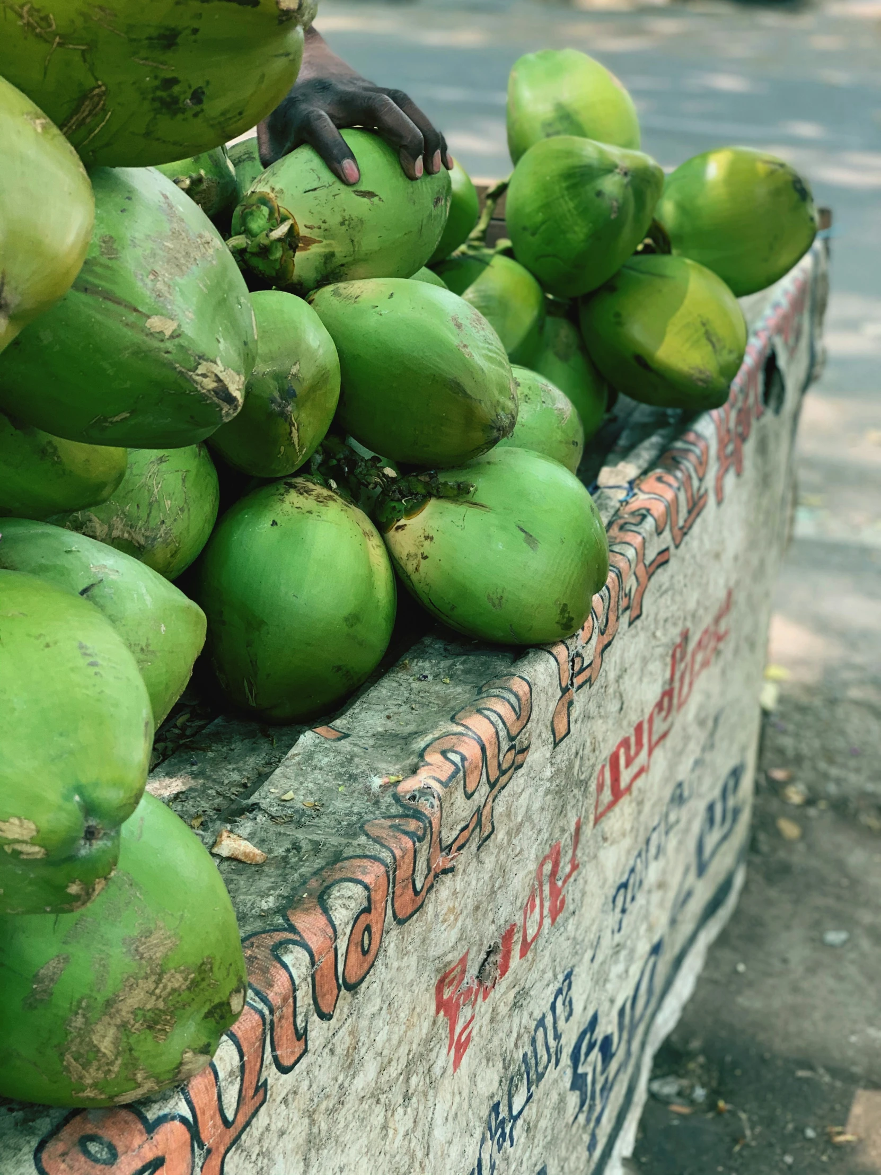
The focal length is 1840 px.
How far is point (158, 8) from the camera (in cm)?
119.4
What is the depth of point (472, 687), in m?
1.644
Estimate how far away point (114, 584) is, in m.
1.368
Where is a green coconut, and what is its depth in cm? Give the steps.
Pixel: (294, 601)
Edge pixels: (289, 720), (301, 479)
Size in pixels = sqrt((301 - 289)^2 + (720 - 479)^2) = 241 px
Physical size: about 21.0 cm
Depth = focal length * physical size / size in pixels = 1840 * 21.0 / 241 = 160.3 cm
